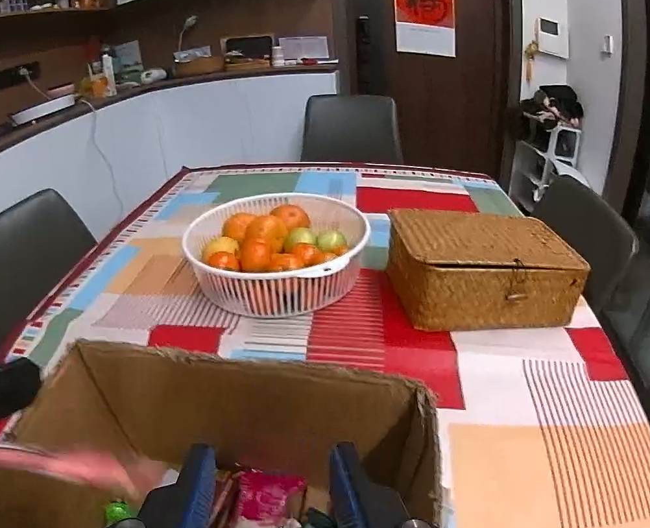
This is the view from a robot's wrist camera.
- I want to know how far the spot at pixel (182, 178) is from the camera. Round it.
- about 1.05 m
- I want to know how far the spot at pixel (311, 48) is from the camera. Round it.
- about 1.85 m
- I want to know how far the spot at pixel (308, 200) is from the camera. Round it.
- about 0.66 m
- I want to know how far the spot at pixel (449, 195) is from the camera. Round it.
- about 0.89 m
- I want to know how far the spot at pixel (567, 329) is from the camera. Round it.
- about 0.48 m
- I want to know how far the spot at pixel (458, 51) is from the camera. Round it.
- about 1.98 m
